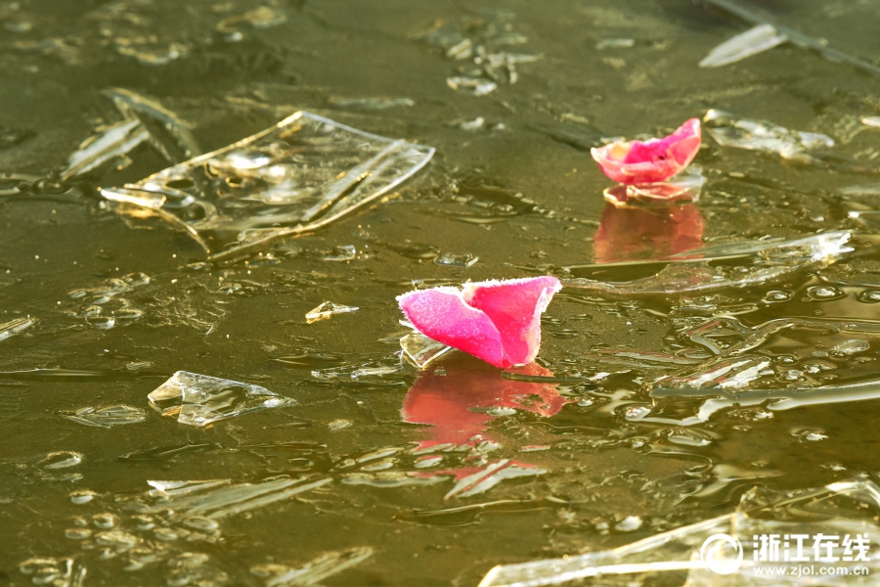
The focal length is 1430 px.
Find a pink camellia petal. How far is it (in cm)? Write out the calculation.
Location: (485, 318)
Opposite edges: (407, 316), (540, 318)
Size in pixels = sqrt((540 - 407)**2 + (318 - 316)**2) = 133 px
Physical size ~ 3.5 cm
Distance from the camera = focal length * physical size / size in pixels = 1430 * 3.5 / 133 = 37.6 cm
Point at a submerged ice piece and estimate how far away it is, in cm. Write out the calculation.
Location: (274, 182)
Opposite edges: (121, 211), (432, 150)
Size in pixels = sqrt((432 - 121)**2 + (211 - 150)**2) = 317 px
Physical size ~ 10.8 cm
Distance from the camera = focal length * physical size / size in pixels = 1430 * 10.8 / 317 = 48.7 cm
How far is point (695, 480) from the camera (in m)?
0.34
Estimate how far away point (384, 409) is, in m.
0.37
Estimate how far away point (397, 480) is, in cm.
34.7
